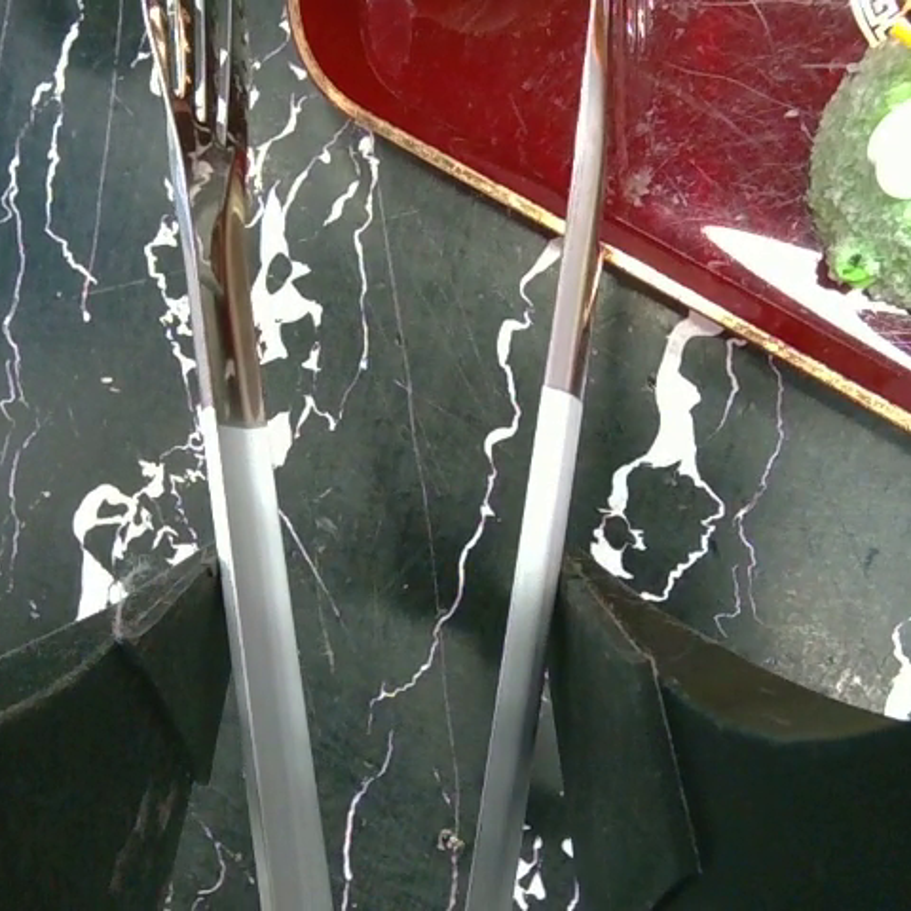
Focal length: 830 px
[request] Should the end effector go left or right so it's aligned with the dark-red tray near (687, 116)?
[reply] right
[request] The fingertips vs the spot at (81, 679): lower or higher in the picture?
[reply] higher
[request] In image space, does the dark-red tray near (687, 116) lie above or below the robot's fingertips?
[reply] above
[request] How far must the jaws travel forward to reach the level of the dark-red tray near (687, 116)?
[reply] about 73 millimeters
